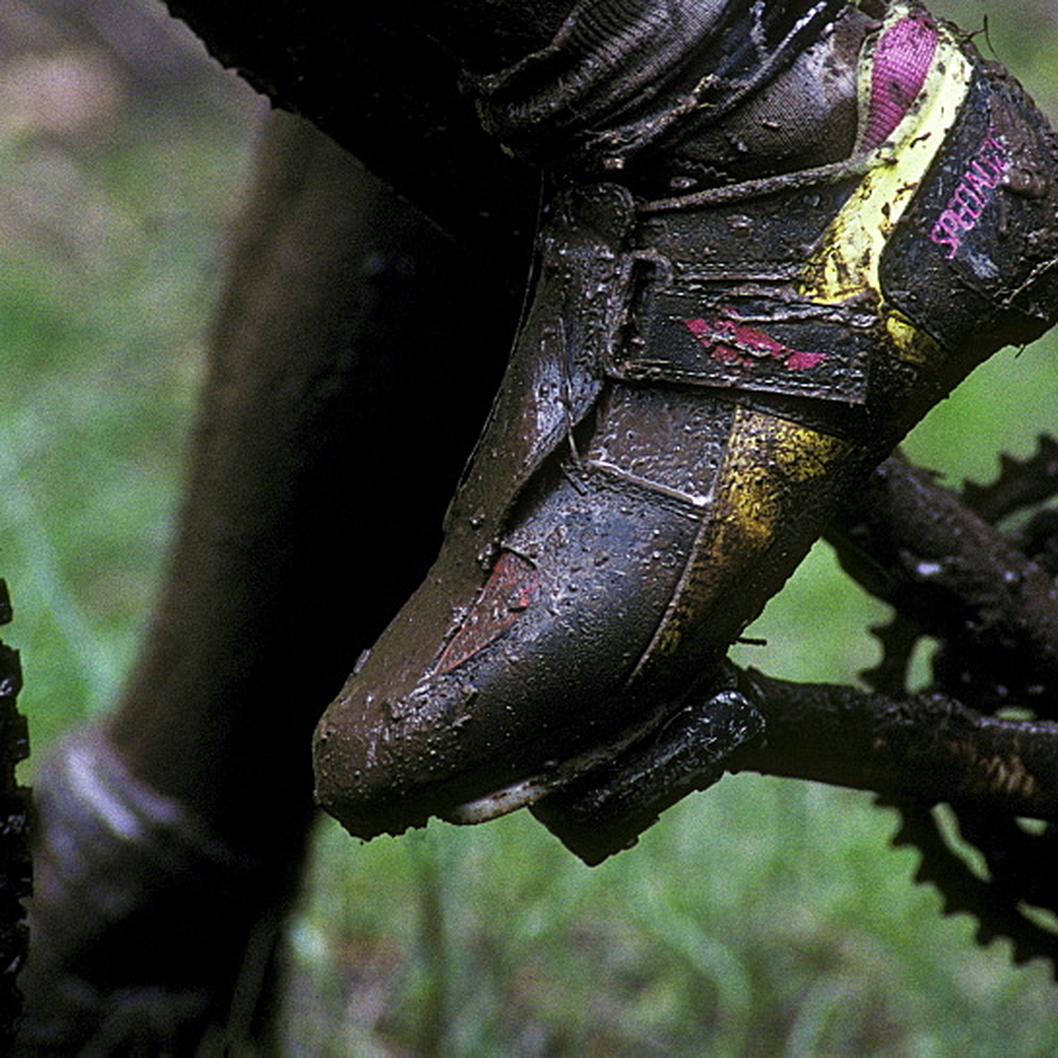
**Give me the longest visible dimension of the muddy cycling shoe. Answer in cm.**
27.6 cm

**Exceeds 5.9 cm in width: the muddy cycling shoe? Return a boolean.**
true

